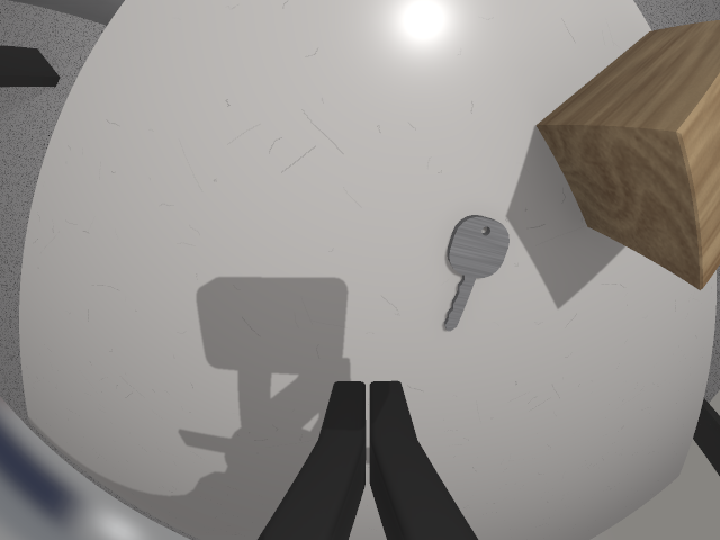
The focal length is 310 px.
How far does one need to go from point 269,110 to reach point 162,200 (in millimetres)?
63

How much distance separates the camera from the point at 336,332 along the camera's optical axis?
0.471ft

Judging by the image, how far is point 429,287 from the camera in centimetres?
13.4

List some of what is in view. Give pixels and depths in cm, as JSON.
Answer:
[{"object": "key", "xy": [474, 258], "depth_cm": 12.5}, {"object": "block", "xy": [647, 150], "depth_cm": 5.3}]

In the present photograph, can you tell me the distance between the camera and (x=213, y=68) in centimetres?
9.5

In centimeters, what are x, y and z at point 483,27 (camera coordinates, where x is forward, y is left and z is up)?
(8.9, -4.9, 9.7)

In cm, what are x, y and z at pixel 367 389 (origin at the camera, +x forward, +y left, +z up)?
(15.9, -0.4, -6.5)

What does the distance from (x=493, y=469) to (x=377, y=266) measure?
0.701 feet

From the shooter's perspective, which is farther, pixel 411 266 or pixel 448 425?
pixel 448 425

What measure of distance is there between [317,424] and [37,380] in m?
0.31

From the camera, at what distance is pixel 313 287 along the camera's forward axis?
0.13m

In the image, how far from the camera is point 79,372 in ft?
0.54

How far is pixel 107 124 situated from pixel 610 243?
0.859 feet

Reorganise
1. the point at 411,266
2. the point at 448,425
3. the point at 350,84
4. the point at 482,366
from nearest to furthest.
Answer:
the point at 350,84, the point at 411,266, the point at 482,366, the point at 448,425

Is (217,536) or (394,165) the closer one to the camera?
(394,165)

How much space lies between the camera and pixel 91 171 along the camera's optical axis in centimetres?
10.8

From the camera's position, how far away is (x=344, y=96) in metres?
0.10

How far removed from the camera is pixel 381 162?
113 mm
